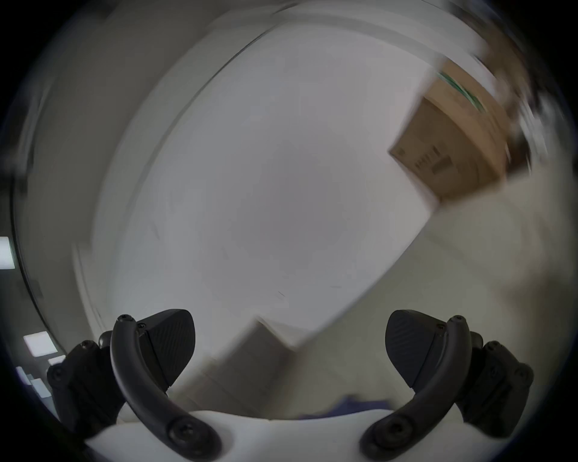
Quick one: point x=226, y=207 or point x=143, y=184, which is farther out from the camera? -> point x=143, y=184
how far away is point x=226, y=207 from point x=192, y=243
Measure in millimeters. -> about 489 mm
Distance from camera: which is greater, point x=415, y=204 or point x=192, y=243? -> point x=192, y=243
What is the range offset of point x=289, y=189 behind point x=380, y=205, in millimeters? -> about 156 mm
Is point x=319, y=273 less than 2000 mm out from the lens? -> yes
